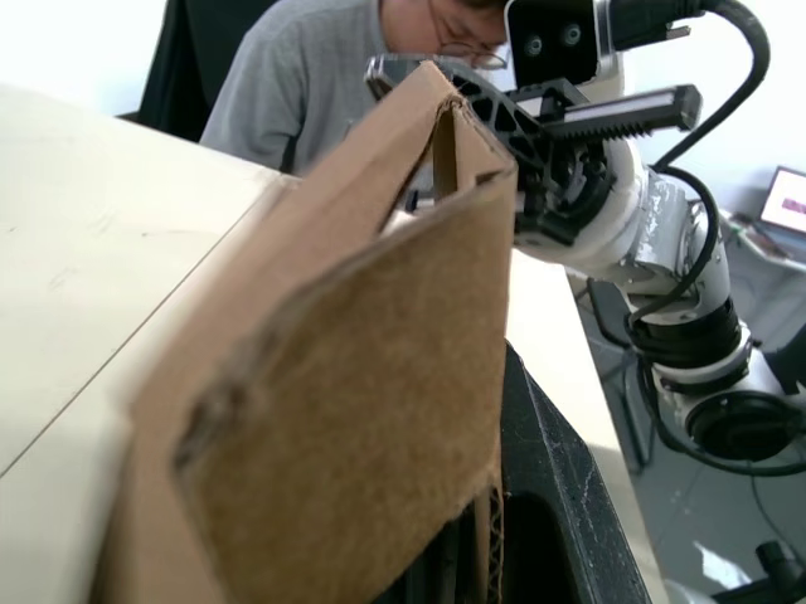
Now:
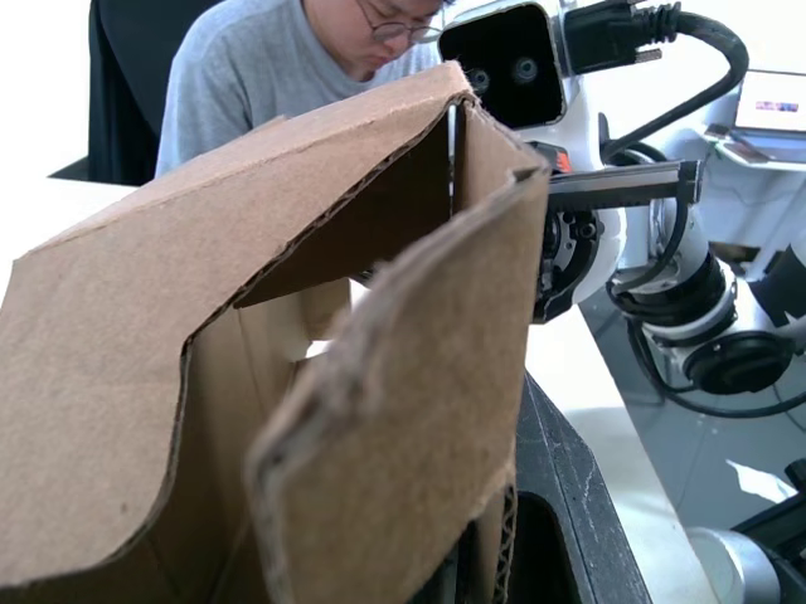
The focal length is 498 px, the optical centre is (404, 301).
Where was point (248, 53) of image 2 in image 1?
[318, 43]
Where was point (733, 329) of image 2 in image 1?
[742, 385]
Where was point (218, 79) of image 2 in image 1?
[285, 61]
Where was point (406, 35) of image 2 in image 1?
[470, 58]
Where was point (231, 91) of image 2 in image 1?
[294, 74]
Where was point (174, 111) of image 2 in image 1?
[235, 82]
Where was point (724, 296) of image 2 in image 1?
[738, 349]
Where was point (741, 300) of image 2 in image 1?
[753, 360]
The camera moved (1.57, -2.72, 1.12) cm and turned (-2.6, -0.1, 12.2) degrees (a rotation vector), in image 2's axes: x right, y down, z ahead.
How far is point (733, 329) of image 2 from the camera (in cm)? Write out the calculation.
Match in image 1: (742, 385)
Lens distortion: small
Corrected for the turn = (742, 385) rotated by (2.6, 0.1, -12.2) degrees = (750, 289)
Shift in y = 289 - 329 = -40 px
Pixels from centre = 289 - 301 = -12 px
Depth = (focal length * move down - pixels from centre * move ahead) / shift = (498 * (-2.72) - (-12) * 1.12) / (-40) = (-1354.56 - (-13.44)) / (-40) = -1341.12 / (-40) = 33.5 cm
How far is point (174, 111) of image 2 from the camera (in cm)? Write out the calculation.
Match in image 1: (235, 82)
Lens distortion: small
Corrected for the turn = (235, 82) rotated by (2.6, 0.1, -12.2) degrees = (187, 97)
Shift in y = 97 - 111 = -14 px
Pixels from centre = 97 - 301 = -204 px
Depth = (focal length * move down - pixels from centre * move ahead) / shift = (498 * (-2.72) - (-204) * 1.12) / (-14) = (-1354.56 - (-228.48)) / (-14) = -1126.08 / (-14) = 80.4 cm
